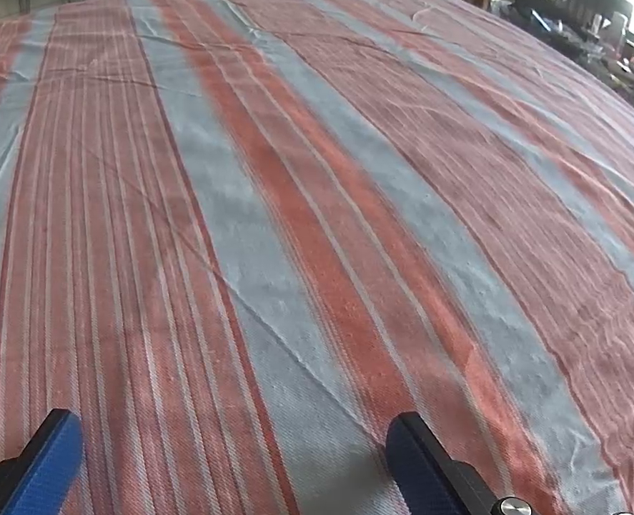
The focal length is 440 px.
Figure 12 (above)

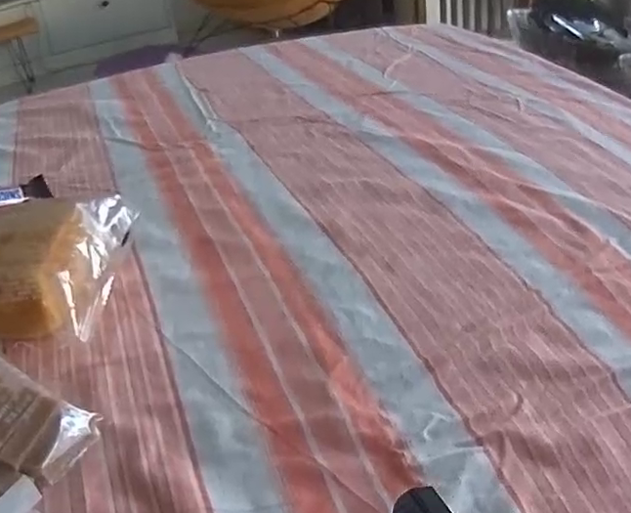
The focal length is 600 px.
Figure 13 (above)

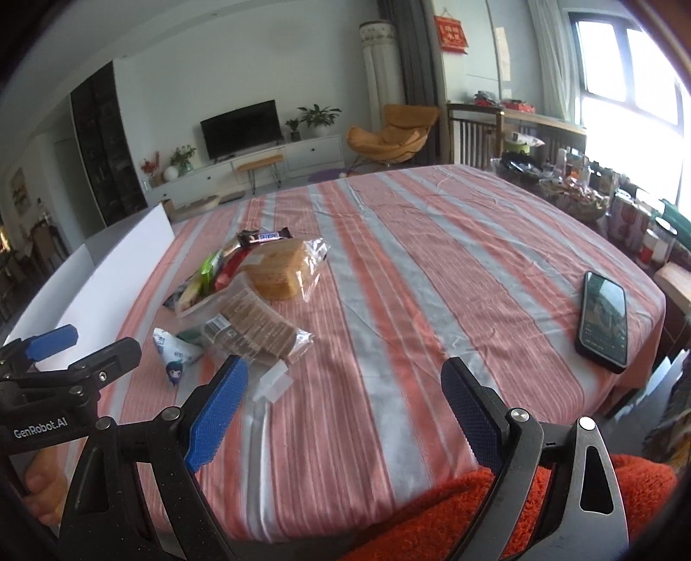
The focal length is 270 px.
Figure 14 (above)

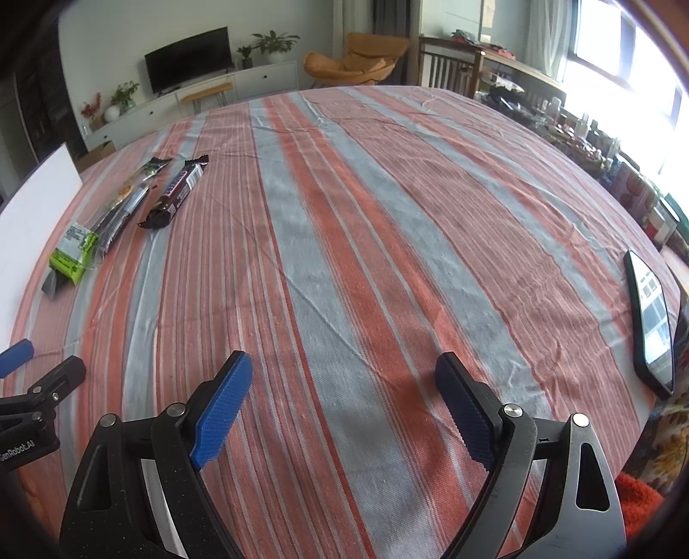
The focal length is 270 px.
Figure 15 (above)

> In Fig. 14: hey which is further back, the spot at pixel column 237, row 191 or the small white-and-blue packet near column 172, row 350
The spot at pixel column 237, row 191.
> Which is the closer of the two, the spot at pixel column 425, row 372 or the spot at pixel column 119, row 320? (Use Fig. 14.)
The spot at pixel column 425, row 372.
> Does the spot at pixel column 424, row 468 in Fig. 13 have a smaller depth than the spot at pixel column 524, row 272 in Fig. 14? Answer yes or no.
Yes.
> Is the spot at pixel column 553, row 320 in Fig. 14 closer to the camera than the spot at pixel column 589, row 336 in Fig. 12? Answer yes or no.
No.
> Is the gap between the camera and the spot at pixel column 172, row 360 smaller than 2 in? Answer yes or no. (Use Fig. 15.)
No.
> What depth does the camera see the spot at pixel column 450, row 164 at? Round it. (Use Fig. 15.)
Roughly 9 in.
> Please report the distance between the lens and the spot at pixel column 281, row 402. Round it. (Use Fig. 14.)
Roughly 8 in.
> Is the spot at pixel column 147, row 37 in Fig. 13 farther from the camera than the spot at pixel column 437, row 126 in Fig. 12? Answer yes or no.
Yes.
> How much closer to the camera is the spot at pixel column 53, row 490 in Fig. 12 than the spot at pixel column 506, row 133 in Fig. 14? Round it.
55 in.
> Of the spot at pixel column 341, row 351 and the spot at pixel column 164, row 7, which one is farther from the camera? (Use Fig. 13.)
The spot at pixel column 164, row 7.
